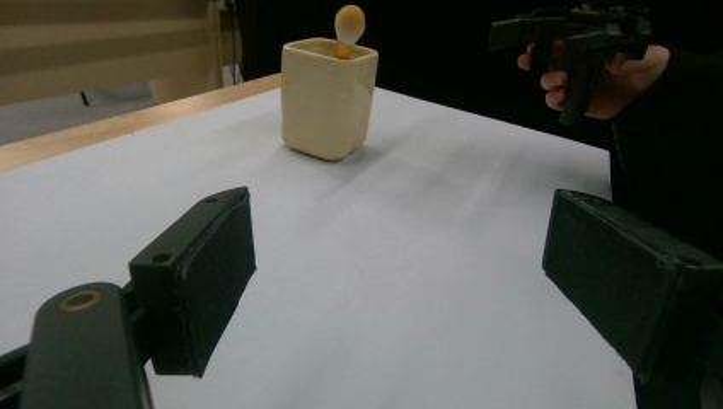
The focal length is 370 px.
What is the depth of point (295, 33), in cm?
122.4
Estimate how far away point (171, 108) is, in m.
0.517
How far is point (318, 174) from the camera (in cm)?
38.5
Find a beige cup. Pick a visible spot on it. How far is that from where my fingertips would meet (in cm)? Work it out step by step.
Where the fingertips would meet: at (394, 211), depth ≈ 11.2 cm
Beige cup: at (328, 82), depth ≈ 35.9 cm
Forward = object depth - fingertip depth = 35.9 - 11.2 = 24.7 cm
Right of the fingertips ≈ -4.2 cm
Down from the fingertips ≈ -12.1 cm
Total distance = sqrt(forward^2 + right^2 + down^2) = sqrt(24.7^2 + (-4.2)^2 + (-12.1)^2) = 27.8 cm
